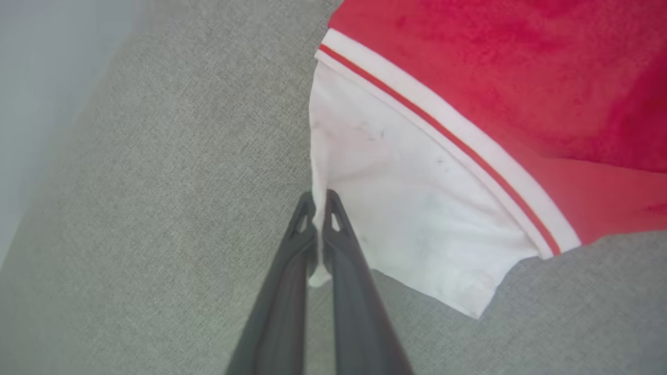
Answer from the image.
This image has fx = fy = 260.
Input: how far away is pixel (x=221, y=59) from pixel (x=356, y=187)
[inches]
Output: They're about 4.7 inches apart.
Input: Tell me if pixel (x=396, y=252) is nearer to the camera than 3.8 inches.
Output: no
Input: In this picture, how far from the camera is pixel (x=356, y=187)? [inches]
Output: About 5.3 inches from the camera.
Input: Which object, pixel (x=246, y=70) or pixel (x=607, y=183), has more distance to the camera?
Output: The farther one is pixel (x=246, y=70).
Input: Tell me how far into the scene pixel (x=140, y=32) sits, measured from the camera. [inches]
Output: Around 7.2 inches.
